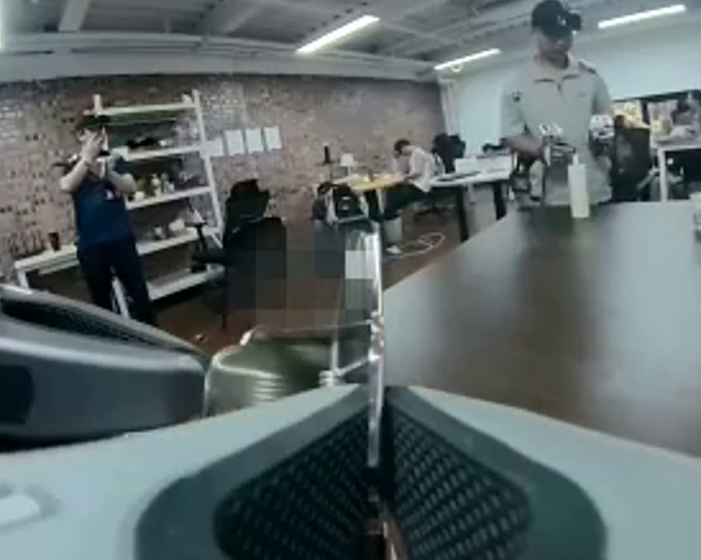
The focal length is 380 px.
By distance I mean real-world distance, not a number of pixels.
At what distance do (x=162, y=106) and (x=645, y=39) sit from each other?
6.210 metres

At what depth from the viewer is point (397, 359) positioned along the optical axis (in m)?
0.629

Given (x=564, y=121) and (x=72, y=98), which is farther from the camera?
(x=72, y=98)

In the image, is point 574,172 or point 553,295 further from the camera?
point 574,172

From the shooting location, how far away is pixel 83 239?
2356 millimetres

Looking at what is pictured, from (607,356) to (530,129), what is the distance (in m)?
1.264

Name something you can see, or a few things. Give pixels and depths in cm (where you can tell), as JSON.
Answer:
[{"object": "table", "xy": [638, 331], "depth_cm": 50.6}, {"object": "clip", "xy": [369, 354]}]

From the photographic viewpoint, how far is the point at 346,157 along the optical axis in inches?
223.67

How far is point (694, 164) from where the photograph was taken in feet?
10.735

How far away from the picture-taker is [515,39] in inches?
168.76

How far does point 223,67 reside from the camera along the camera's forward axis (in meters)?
4.057

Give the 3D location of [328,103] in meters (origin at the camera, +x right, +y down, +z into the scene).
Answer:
(-0.360, -2.593, 5.320)

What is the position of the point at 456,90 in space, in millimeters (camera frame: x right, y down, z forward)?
(1589, -2813, 5168)

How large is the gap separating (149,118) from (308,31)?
2650 millimetres

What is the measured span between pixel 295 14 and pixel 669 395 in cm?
503.2

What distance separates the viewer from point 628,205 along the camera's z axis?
1.114 meters

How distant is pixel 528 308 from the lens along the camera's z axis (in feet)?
2.235

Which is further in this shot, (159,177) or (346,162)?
(346,162)
